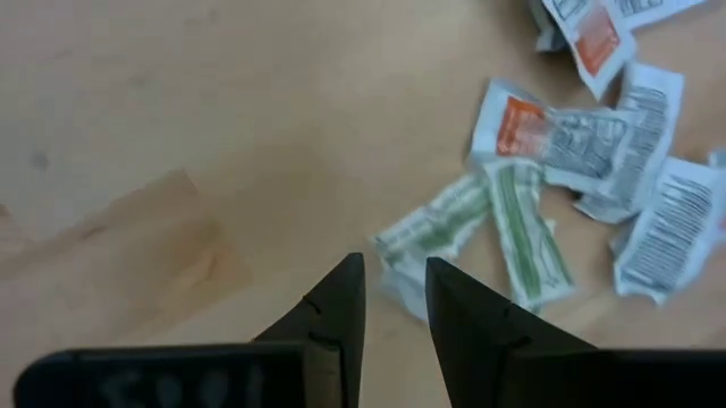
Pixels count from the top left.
**I need the green-printed packet located at (540, 278) at the white packet located at (651, 95). Do I move it left or right in the picture?**
right

**In this photo, which way must the green-printed packet located at (540, 278) travel vertically to reach the white packet located at (651, 95): up or down?**
up

**Assess: does a 2 cm forward motion of the gripper leave the fingertips short of the white packet located at (651, 95)?**
yep

